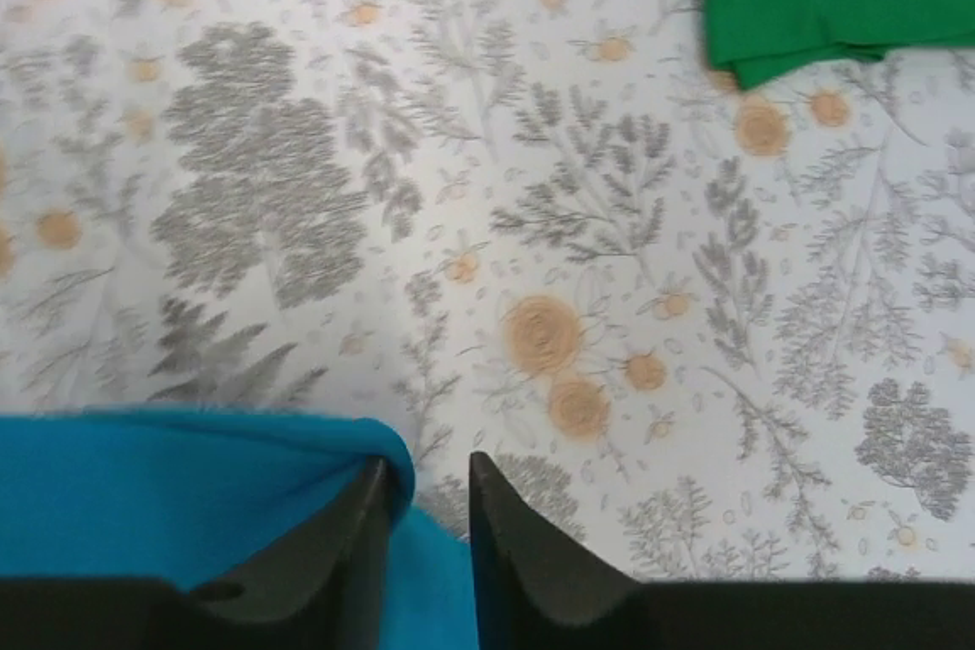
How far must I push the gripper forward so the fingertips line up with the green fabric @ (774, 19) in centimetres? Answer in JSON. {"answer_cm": 27.3}
